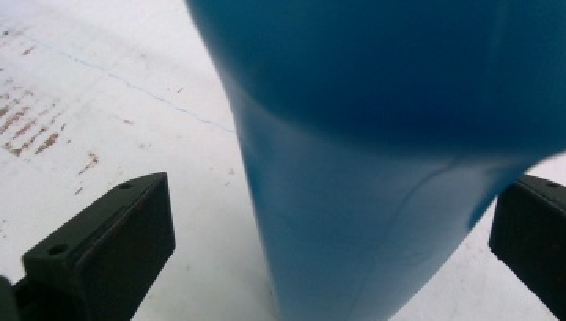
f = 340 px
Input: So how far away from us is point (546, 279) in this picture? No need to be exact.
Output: The depth is 3 in.
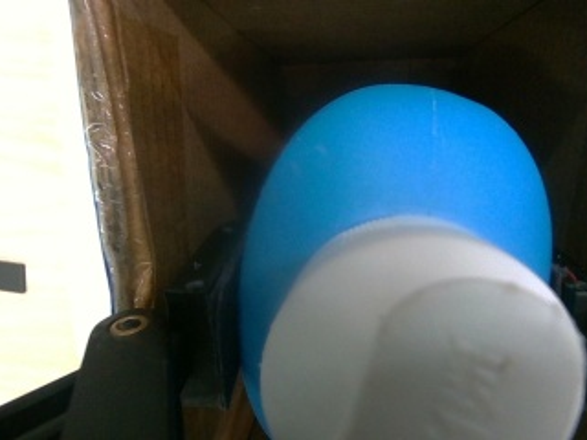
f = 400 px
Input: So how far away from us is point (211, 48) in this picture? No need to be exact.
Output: The depth is 4 in.
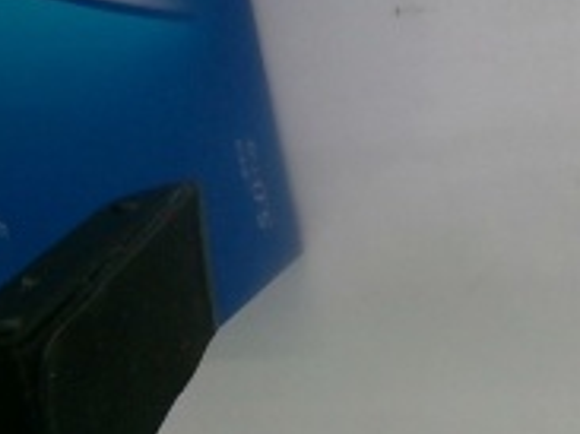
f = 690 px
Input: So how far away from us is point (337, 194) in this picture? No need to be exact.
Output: The depth is 11 in.
